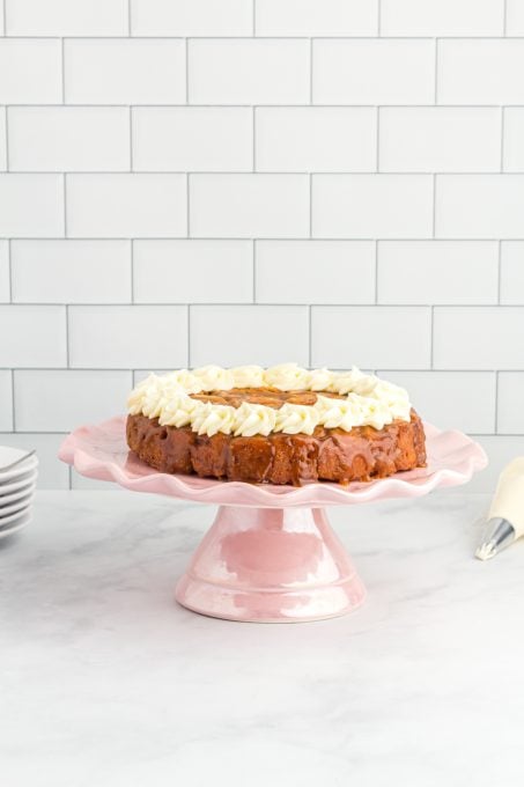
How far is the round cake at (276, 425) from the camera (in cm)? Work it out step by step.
Endpoints: (125, 425), (423, 425)
Real span ≈ 27.8 cm
Span in pixels = 423 - 125 = 298 px
Focal length ≈ 1850 px
Distance from the camera = focal length · real span / span in pixels = 1850 · 27.8 / 298 = 172.6 cm
